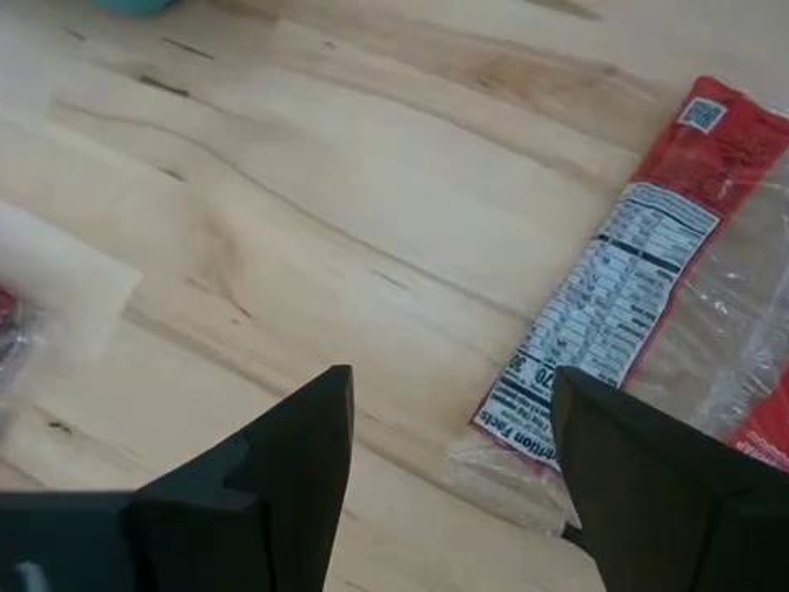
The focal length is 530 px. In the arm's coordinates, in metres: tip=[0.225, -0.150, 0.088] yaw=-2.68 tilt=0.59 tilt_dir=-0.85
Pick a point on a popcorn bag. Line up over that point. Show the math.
Popcorn bag: at (678, 309)
Going straight down, the gripper lands at: (476, 399)
Offset right in the image ≈ 0.069 m
Offset up in the image ≈ 0.028 m
Image right, in the arm's axes = (cos(yaw), sin(yaw)) = (cos(-2.68), sin(-2.68)) = (-0.895, -0.445)
Image up, in the arm's axes = (-sin(yaw), cos(yaw)) = (0.445, -0.895)
Move = offset right · image right + offset up · image up = 0.069 · (-0.895, -0.445) + 0.028 · (0.445, -0.895) = (-0.049, -0.056) m
Goal = tip + move = (0.225, -0.150) + (-0.049, -0.056) = (0.176, -0.206) m
Length of the move = √((-0.049)² + (-0.056)²) = 0.074 m
Lined up already (within 0.02 m)? 0.074 ≥ 0.02, so no
